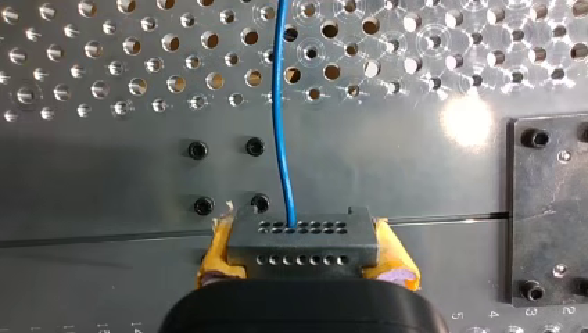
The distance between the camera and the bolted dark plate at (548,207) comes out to 214 millimetres.
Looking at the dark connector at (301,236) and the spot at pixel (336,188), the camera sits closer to the dark connector at (301,236).
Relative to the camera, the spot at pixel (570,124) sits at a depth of 206 millimetres.
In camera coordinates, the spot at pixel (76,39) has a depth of 213 millimetres.
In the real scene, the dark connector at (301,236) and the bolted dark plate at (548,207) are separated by 161 millimetres, point to point.
